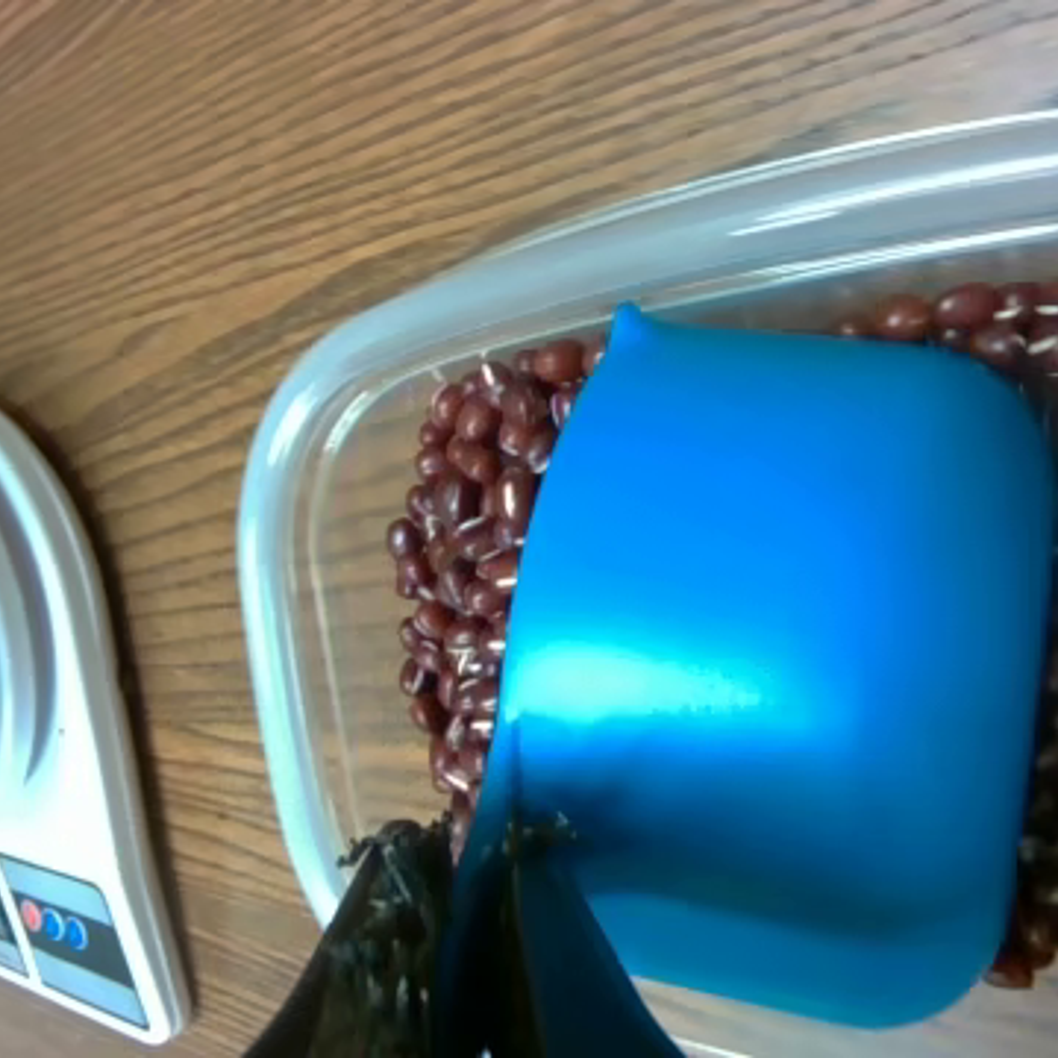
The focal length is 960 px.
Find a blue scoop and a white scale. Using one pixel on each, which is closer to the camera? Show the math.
Blue scoop: at (777, 627), depth ≈ 8.8 cm
White scale: at (33, 871), depth ≈ 32.2 cm
Compare the depths: 8.8 < 32.2
Answer: blue scoop
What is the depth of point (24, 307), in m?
0.30
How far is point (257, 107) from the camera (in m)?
0.23
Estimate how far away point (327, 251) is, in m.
0.23
